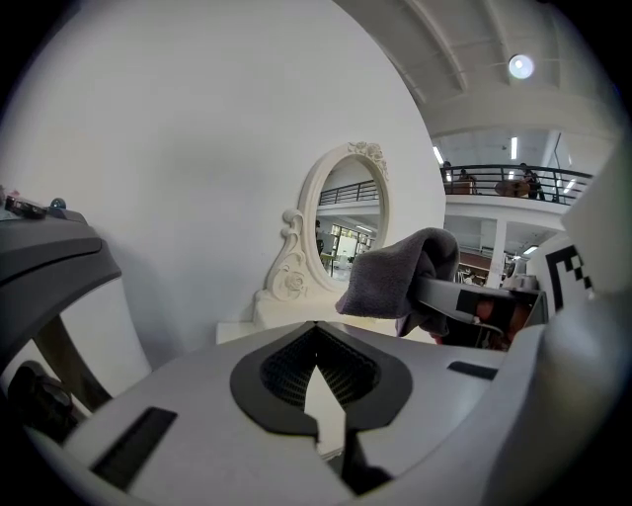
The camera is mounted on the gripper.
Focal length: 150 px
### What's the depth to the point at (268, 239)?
It's 47.8 cm away.

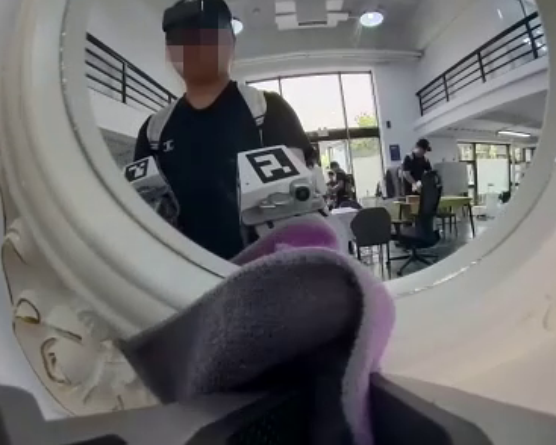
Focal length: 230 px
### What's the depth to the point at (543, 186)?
It's 11.2 cm away.

